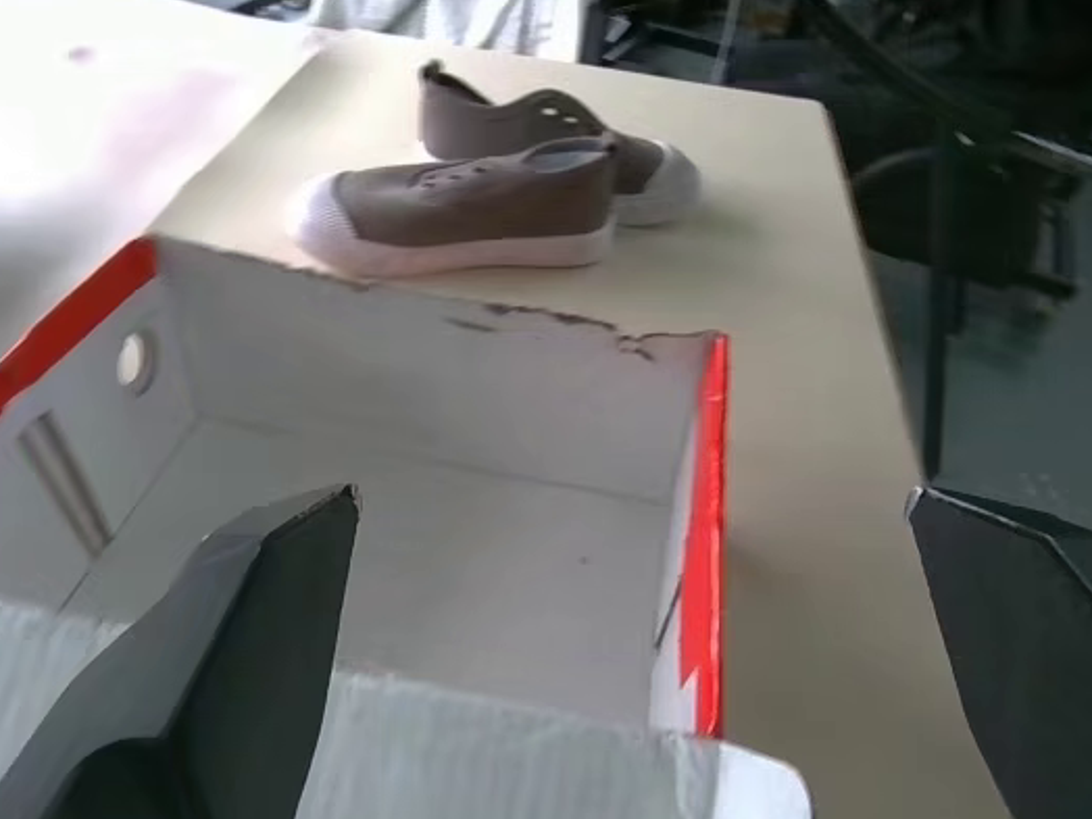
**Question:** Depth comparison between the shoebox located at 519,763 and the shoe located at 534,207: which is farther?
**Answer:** The shoe.

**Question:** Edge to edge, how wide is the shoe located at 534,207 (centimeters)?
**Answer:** 5.0 centimeters.

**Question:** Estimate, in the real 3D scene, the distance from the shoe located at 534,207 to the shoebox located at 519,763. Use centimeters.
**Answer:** 29.3 centimeters.

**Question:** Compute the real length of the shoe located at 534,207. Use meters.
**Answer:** 0.158 meters.

